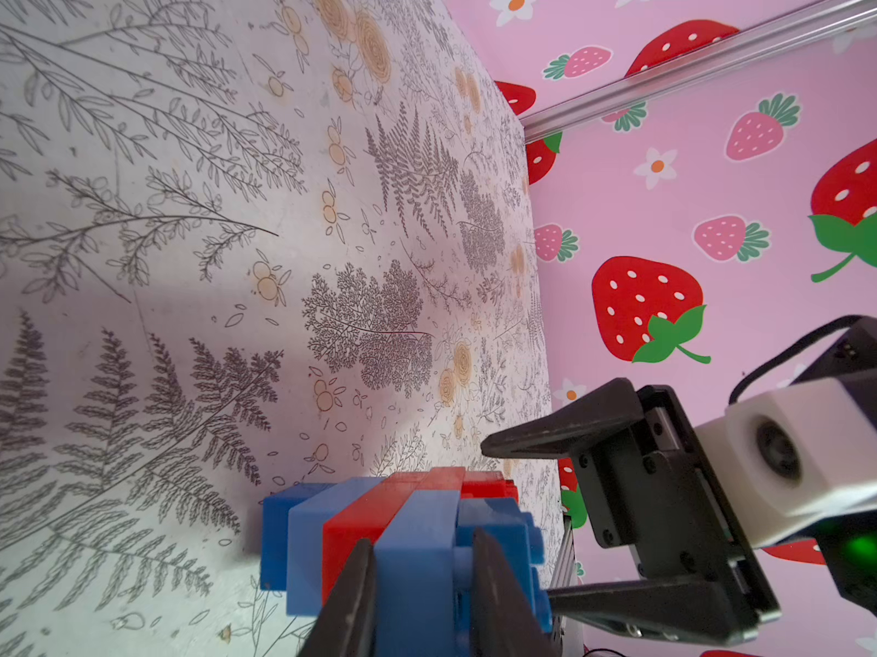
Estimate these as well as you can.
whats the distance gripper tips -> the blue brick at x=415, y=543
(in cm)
1.5

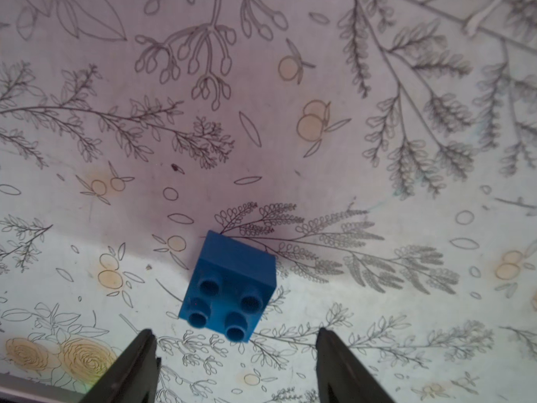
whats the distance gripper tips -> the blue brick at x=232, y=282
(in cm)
2.0

